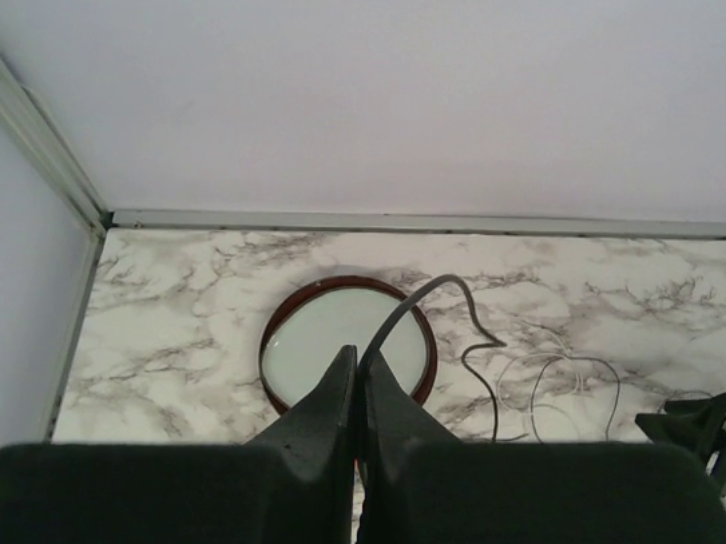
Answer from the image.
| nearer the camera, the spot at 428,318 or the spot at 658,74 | spot at 658,74 |
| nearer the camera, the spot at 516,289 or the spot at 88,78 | spot at 88,78 |
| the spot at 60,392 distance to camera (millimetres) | 616 |
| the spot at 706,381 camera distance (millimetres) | 622 |
